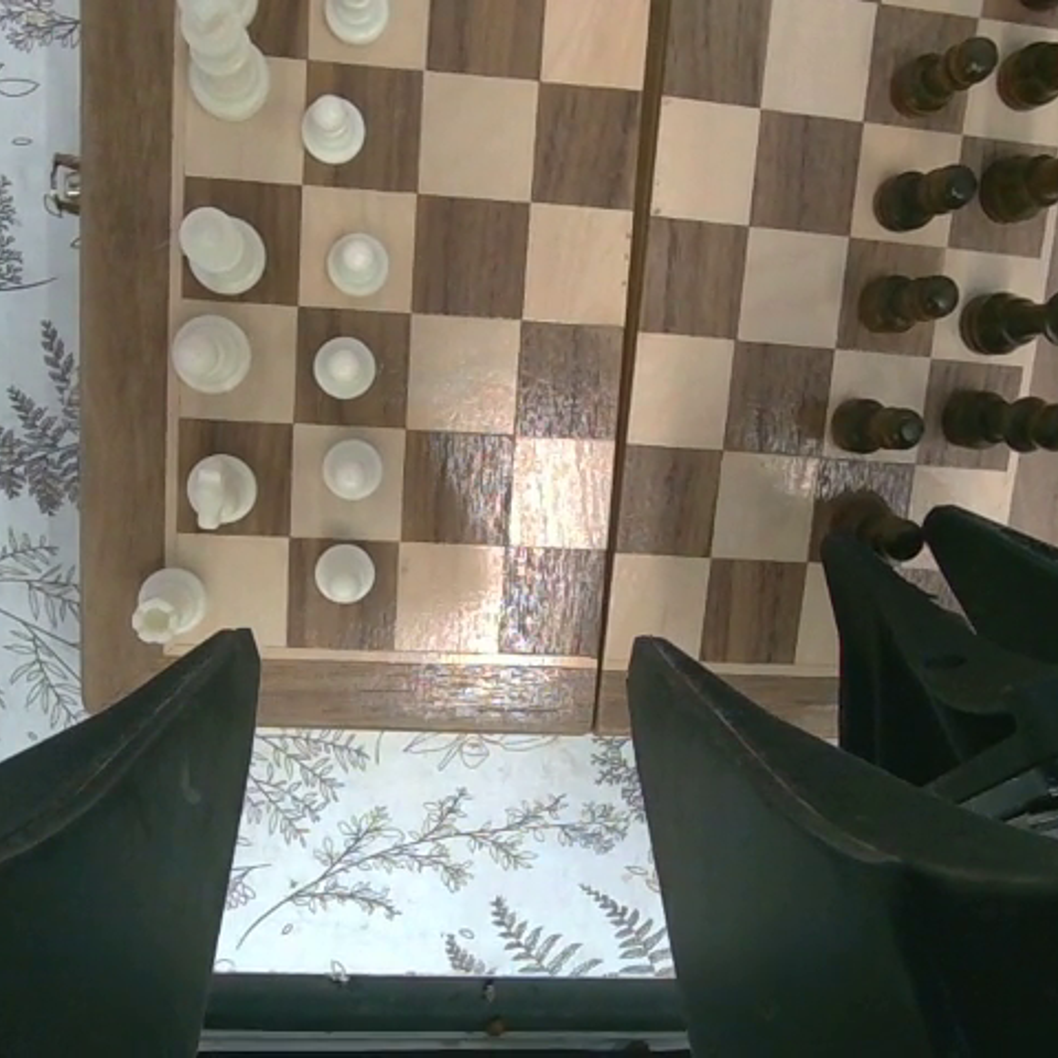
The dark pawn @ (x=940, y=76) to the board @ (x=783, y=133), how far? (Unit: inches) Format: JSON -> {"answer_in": 1.5}
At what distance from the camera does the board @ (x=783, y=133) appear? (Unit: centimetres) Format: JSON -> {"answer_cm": 25.4}
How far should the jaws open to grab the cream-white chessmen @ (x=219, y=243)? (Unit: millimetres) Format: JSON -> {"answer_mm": 18}
